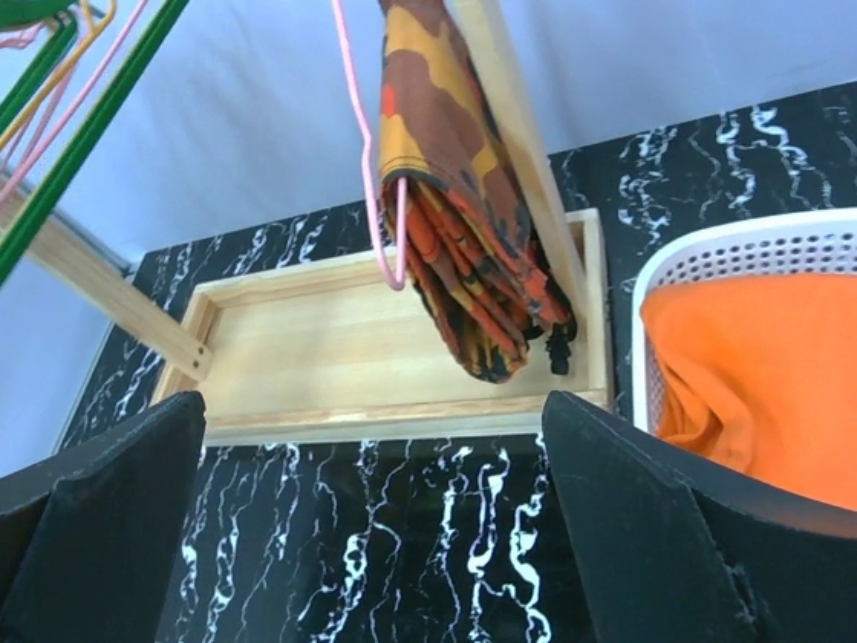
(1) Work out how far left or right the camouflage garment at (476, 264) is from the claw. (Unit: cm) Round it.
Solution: Lining my fingers up with the camouflage garment takes a sideways move of 7 cm to the right.
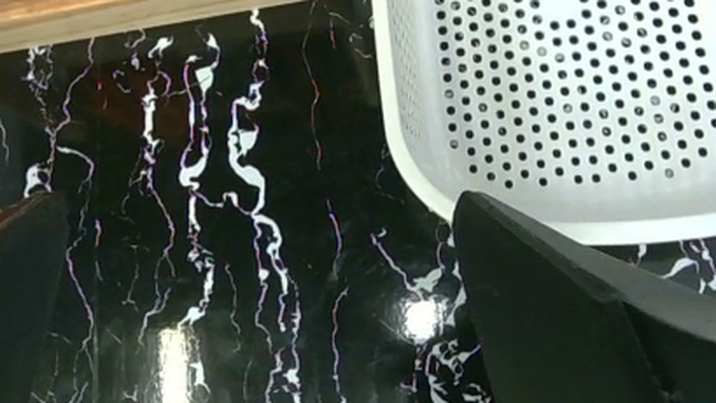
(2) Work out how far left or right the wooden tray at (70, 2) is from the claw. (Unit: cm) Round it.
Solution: Lining my fingers up with the wooden tray takes a sideways move of 14 cm to the left.
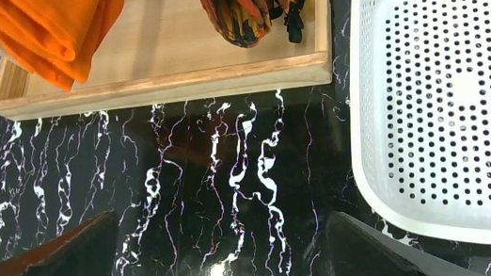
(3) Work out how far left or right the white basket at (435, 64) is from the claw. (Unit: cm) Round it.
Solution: Lining my fingers up with the white basket takes a sideways move of 26 cm to the right.
